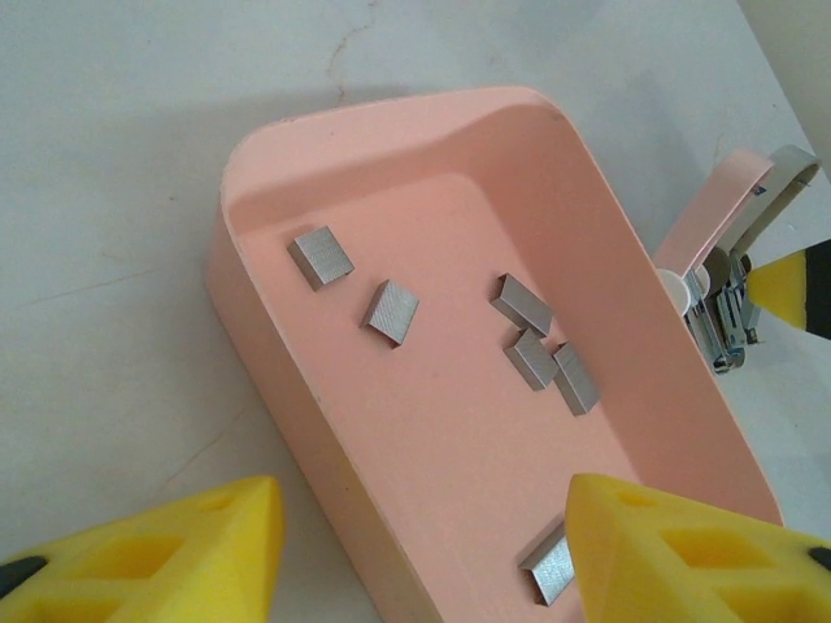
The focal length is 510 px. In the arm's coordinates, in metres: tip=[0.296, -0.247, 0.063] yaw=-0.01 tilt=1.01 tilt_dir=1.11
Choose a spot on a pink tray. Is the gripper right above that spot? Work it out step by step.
Pink tray: pixel (439, 464)
Going straight down, the gripper lands at: (350, 508)
Error right in the image ~ 0.037 m
Error up in the image ~ 0.013 m
Image right, in the arm's axes = (cos(yaw), sin(yaw)) = (cos(-0.01), sin(-0.01)) = (1.000, -0.010)
Image up, in the arm's axes = (-sin(yaw), cos(yaw)) = (0.010, 1.000)
Move = error right * image right + error up * image up = 0.037 * (1.000, -0.010) + 0.013 * (0.010, 1.000) = (0.037, 0.013) m
Goal = tip + move = (0.296, -0.247) + (0.037, 0.013) = (0.333, -0.234) m
Length of the move = sqrt(0.037**2 + 0.013**2) = 0.039 m
Lined up (within 0.02 m)? 0.039 >= 0.02, so no
